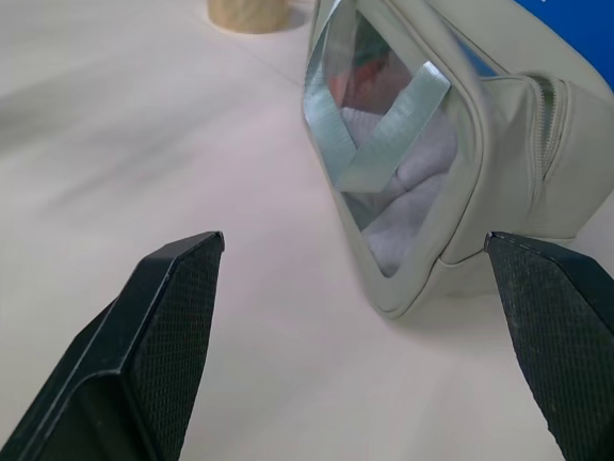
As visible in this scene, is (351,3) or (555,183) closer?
(555,183)

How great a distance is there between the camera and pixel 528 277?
83 mm

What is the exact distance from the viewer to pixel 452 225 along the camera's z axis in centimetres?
20.2

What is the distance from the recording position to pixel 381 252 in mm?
271

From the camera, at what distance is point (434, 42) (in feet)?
0.648

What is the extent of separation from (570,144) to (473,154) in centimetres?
5.3

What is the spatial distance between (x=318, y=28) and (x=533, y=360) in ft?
1.029

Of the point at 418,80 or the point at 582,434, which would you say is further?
the point at 418,80

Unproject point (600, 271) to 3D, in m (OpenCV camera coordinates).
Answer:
(0.050, 0.007, 0.071)

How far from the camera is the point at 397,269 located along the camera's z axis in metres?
0.252

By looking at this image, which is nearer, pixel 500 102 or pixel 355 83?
pixel 500 102

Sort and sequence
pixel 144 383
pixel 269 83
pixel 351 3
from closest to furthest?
pixel 144 383
pixel 351 3
pixel 269 83

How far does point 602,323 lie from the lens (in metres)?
0.062

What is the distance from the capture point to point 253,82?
0.440 meters

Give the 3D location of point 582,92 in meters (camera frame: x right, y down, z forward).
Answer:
(0.132, -0.066, 0.195)

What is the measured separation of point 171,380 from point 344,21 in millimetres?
288

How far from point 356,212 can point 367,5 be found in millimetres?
130

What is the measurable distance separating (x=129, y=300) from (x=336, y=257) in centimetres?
24.2

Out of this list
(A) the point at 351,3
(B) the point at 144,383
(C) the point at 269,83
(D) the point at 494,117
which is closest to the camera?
(B) the point at 144,383

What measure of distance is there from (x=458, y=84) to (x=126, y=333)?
0.583ft

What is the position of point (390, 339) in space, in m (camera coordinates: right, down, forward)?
(0.051, 0.066, 0.255)

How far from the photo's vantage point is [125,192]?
0.321m

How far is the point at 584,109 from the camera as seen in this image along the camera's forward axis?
19.4 centimetres
